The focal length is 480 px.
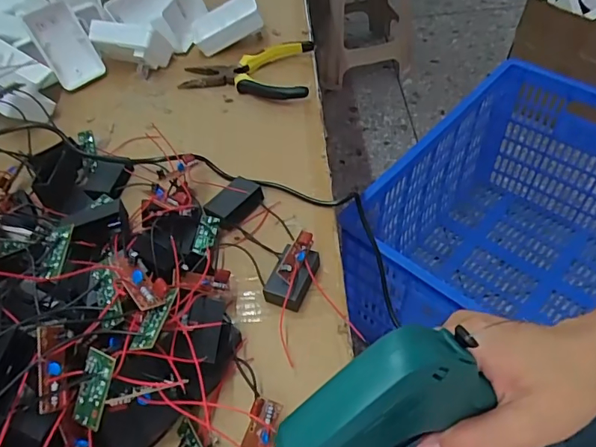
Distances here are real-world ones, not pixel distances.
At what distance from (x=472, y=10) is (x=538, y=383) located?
2125 mm

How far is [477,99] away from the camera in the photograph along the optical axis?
1095 mm

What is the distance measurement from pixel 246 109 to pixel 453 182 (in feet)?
2.83

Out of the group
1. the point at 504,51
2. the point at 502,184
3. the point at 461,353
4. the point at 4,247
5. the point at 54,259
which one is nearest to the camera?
the point at 461,353

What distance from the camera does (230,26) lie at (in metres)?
0.60

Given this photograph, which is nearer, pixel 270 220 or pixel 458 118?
pixel 270 220

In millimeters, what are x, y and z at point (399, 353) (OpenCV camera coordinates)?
(44, 57, 210)

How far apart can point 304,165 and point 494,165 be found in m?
1.06

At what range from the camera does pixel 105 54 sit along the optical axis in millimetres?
606

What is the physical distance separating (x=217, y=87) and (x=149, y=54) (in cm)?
8.8

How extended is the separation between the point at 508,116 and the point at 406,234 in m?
0.39

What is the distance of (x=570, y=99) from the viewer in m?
1.07

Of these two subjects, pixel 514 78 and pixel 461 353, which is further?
pixel 514 78

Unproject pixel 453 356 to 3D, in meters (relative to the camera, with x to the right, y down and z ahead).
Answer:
(0.070, 0.060, 0.217)

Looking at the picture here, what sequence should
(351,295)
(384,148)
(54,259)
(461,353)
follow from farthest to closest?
(384,148), (351,295), (54,259), (461,353)

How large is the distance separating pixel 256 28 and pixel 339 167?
3.150 feet

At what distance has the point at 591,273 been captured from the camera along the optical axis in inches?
47.73

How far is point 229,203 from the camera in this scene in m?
0.43

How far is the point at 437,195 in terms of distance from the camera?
126.5cm

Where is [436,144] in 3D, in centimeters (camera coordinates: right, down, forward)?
(30.4, -17.3, 105.9)

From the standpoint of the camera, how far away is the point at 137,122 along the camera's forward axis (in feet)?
1.74

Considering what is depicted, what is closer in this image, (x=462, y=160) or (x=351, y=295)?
(x=351, y=295)

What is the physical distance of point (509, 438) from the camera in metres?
0.24
